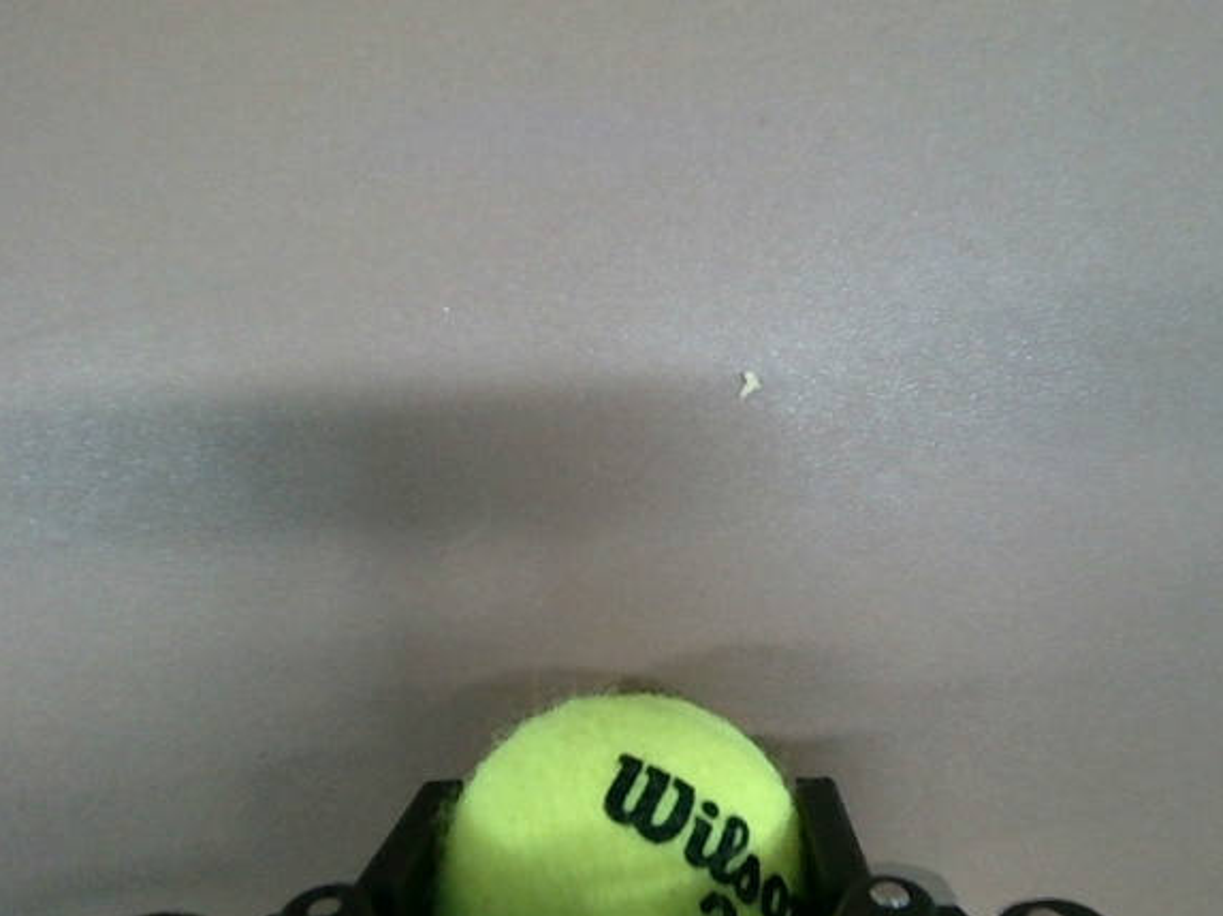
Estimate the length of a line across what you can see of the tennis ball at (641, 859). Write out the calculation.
Actual size ~ 5.7 cm
Endpoints: (438, 859), (805, 859)
Size in the image = 805 - 438 = 367 px
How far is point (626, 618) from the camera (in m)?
0.168
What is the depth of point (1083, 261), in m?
0.164
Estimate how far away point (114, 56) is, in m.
0.152
